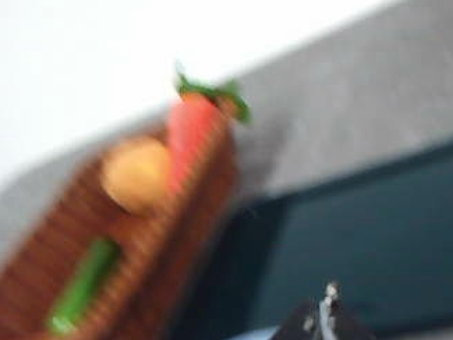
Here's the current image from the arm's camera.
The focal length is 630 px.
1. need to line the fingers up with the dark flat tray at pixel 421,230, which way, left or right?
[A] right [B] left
[A] right
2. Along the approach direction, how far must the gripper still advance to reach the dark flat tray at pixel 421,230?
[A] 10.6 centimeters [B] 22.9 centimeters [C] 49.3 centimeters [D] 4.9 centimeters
[B] 22.9 centimeters
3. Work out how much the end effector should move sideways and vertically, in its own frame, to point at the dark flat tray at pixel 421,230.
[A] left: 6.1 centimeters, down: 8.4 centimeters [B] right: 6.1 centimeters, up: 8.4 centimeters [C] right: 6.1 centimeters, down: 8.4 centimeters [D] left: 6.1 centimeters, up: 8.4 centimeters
[C] right: 6.1 centimeters, down: 8.4 centimeters
